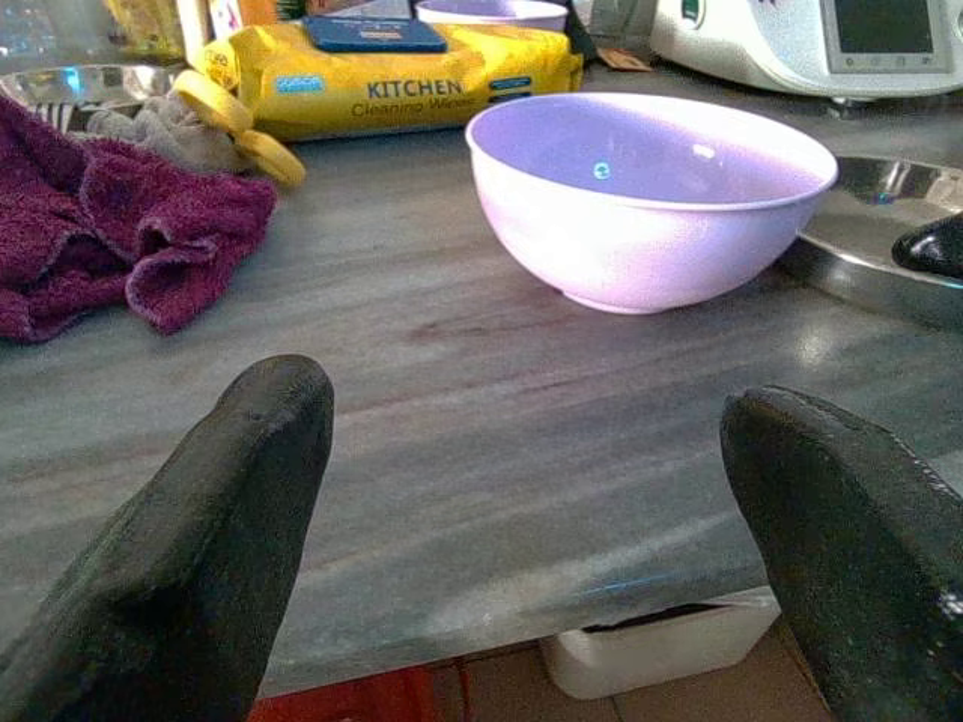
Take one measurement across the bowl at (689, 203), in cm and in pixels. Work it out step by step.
Real size ≈ 11.8 cm
Opposite edges: (482, 203), (816, 203)
Size in the image = 816 - 482 = 334 px
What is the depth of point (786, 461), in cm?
8.4
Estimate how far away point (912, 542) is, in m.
0.061
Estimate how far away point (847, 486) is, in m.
0.070
